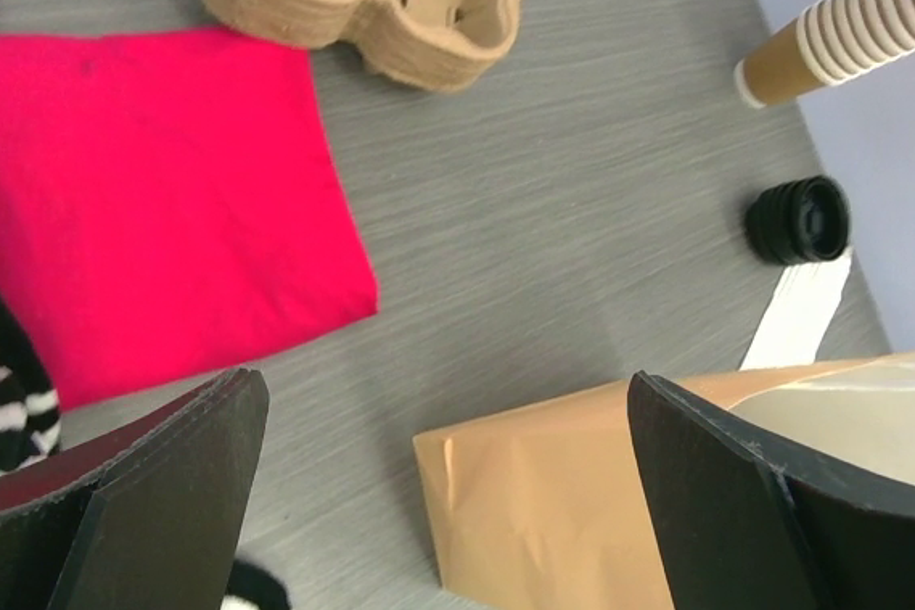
For the next grasp on the paper bag seen at x=534, y=494, shift left or shift right?

right

What forward advance puts the fingertips level with the paper bag seen at x=534, y=494?

2.1 in

